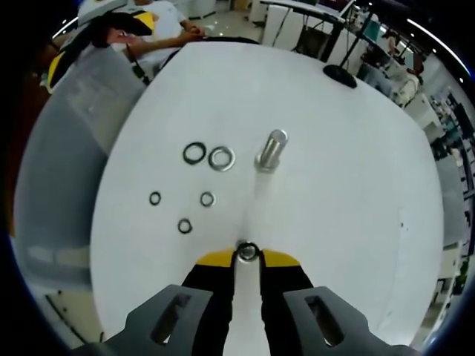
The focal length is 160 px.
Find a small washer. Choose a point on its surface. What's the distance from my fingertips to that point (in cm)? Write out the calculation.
Where the fingertips would meet: at (247, 253), depth: about 12.5 cm
Small washer: at (200, 144), depth: about 21.1 cm
Forward = object depth - fingertip depth = 21.1 - 12.5 = 8.6 cm
Right of the fingertips: about -6.3 cm
Down from the fingertips: about -11.3 cm
Total distance = sqrt(forward^2 + right^2 + down^2) = sqrt(8.6^2 + (-6.3)^2 + (-11.3)^2) = 15.5 cm
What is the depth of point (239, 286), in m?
0.157
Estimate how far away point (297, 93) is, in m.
0.263
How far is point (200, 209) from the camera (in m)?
0.184
